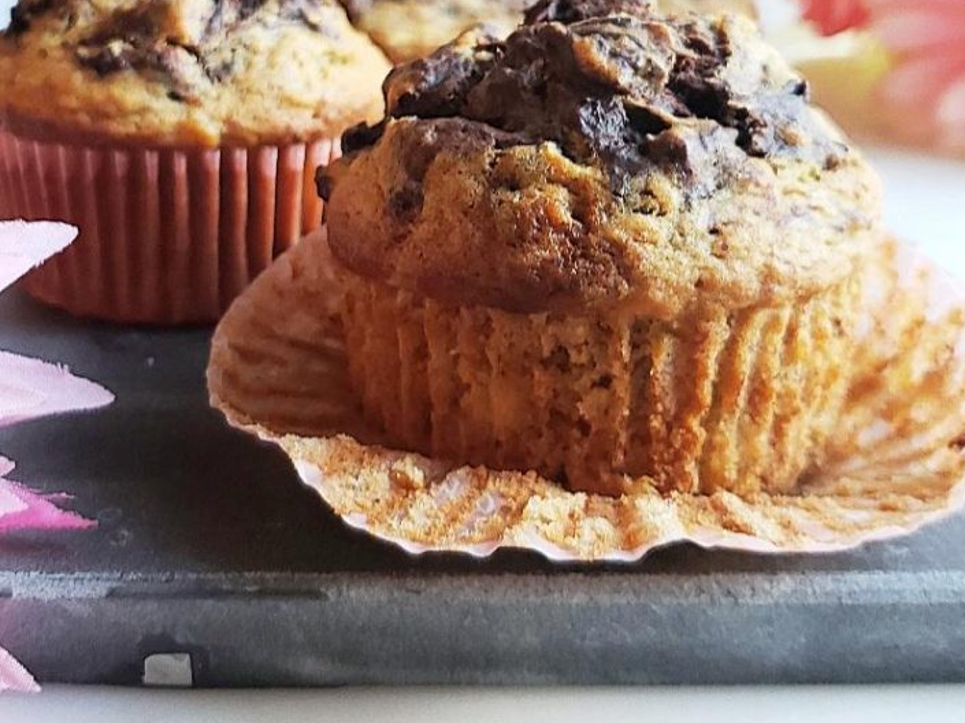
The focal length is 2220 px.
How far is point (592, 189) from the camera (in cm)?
29.7
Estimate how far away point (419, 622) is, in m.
0.277
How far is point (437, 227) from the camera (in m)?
0.303
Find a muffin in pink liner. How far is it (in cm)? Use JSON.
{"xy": [166, 114], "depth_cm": 37.2}
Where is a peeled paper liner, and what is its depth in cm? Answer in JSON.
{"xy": [493, 510], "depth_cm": 29.0}
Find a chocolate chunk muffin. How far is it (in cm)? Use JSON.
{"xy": [604, 249], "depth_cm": 29.4}
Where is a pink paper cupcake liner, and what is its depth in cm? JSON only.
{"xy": [155, 221], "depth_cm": 38.0}
